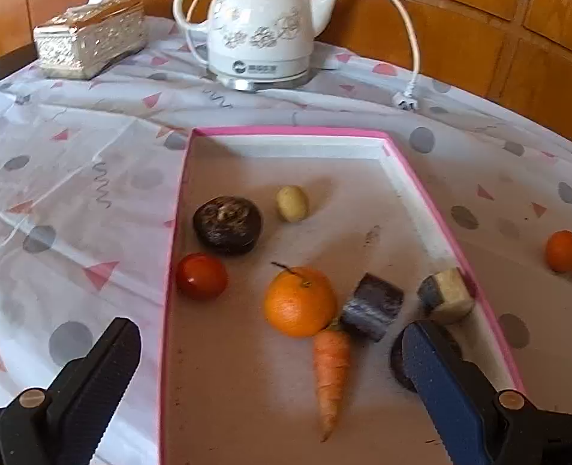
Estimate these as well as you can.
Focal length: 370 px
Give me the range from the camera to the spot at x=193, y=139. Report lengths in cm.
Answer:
31.3
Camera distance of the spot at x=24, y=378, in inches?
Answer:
7.0
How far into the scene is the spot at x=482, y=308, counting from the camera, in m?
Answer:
0.202
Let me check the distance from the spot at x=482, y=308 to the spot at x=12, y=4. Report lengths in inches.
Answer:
50.1
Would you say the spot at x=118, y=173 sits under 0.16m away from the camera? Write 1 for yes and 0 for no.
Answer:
0
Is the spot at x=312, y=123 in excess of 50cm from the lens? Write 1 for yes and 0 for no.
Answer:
0
